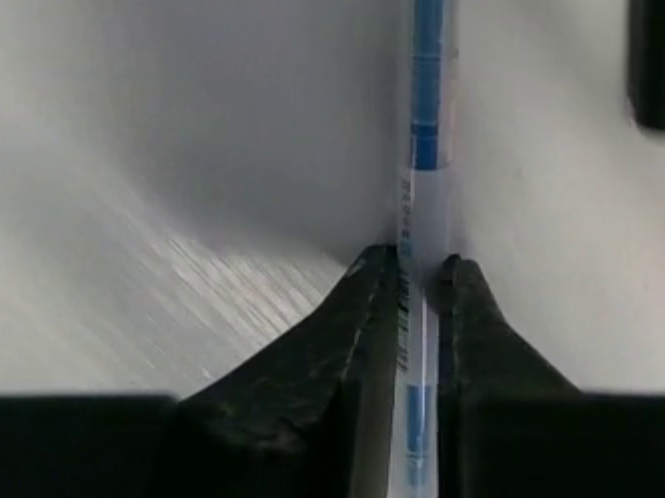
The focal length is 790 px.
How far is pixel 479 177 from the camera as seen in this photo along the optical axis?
0.14m

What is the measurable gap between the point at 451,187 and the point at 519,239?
0.064 feet

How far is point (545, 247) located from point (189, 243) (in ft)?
0.22

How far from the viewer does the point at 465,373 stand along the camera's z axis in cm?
8.8

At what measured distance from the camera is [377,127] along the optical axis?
0.13 meters

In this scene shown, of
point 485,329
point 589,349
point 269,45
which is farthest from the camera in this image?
point 589,349

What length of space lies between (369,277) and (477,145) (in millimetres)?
32

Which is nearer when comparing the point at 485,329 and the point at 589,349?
the point at 485,329

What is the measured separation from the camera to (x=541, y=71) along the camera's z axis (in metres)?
0.13

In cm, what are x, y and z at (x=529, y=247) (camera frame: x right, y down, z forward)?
(3.9, 0.0, 15.1)

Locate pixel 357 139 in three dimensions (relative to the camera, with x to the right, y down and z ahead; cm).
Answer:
(0.4, -1.9, 13.4)

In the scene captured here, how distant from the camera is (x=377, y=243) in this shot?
146 mm

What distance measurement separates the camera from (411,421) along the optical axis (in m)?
0.17

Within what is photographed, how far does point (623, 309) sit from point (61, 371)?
0.365ft

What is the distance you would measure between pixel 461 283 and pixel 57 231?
67 mm

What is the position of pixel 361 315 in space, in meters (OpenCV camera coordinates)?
(0.004, 0.009, 0.110)

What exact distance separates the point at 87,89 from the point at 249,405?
0.07 meters

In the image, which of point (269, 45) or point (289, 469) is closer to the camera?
point (289, 469)

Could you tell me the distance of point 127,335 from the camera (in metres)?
0.15

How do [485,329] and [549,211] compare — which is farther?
[549,211]

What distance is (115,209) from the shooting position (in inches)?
5.35

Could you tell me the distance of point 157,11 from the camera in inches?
4.67

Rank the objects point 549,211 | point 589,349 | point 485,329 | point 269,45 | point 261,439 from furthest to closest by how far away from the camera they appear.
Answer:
point 589,349 → point 549,211 → point 269,45 → point 485,329 → point 261,439
